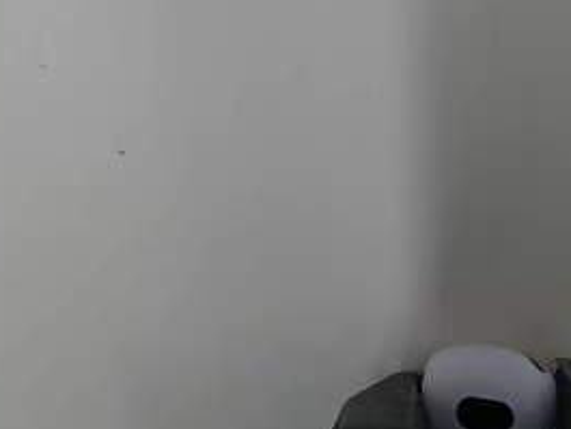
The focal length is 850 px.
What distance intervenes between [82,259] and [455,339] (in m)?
0.044

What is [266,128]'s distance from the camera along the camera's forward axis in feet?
0.306

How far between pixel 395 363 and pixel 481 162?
0.087 ft

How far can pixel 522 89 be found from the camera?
3.46 inches

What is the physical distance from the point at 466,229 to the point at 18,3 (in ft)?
0.171

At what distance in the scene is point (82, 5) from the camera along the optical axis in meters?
0.093

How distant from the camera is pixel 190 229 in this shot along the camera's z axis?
98 millimetres

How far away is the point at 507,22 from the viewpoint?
8.6cm

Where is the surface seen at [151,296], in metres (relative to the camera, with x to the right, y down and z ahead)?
(-0.015, 0.010, 0.102)

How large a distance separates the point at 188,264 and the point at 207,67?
0.022m

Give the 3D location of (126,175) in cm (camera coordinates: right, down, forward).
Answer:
(-1.7, -0.4, 9.8)

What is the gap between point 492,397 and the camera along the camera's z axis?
0.086 meters

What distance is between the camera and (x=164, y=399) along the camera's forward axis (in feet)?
0.347

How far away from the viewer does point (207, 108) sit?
0.094 meters

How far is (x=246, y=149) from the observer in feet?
0.310

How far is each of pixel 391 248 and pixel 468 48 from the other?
0.024m

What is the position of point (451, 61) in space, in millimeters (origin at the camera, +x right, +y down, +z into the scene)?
(17, -16, 88)
